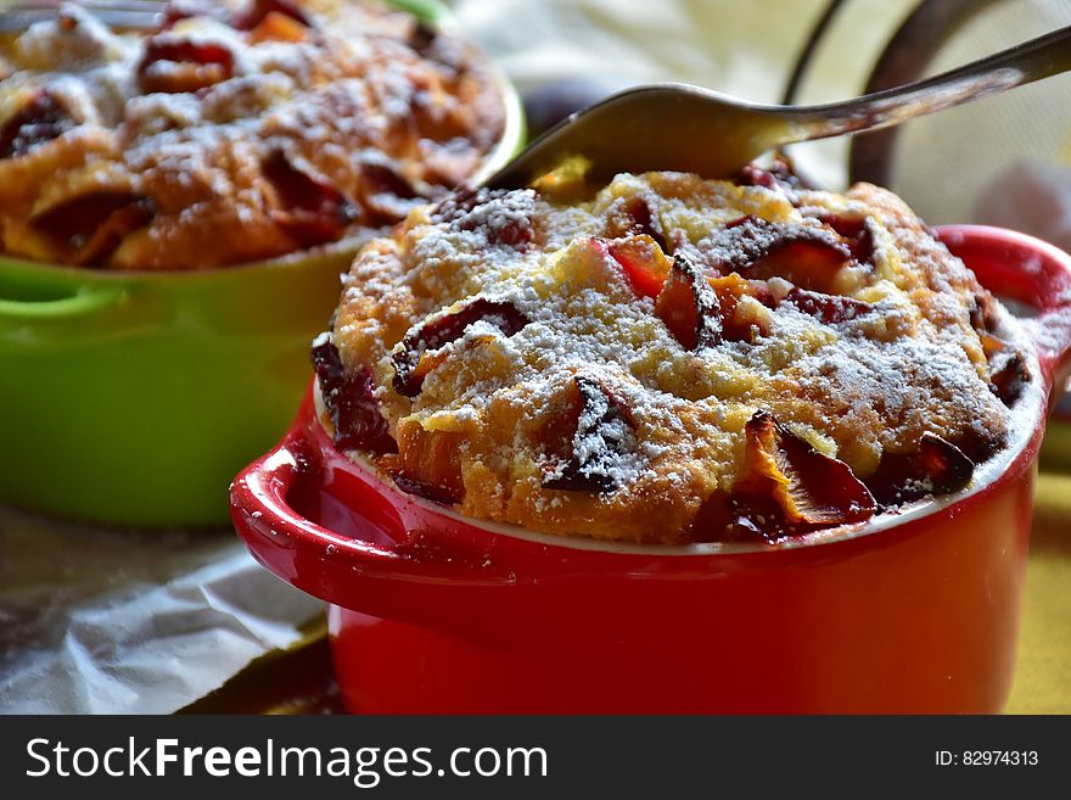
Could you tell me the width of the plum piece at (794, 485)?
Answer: 14 mm
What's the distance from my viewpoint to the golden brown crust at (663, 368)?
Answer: 274 mm
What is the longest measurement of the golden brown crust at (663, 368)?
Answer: 92 mm
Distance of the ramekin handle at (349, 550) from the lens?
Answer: 264 mm
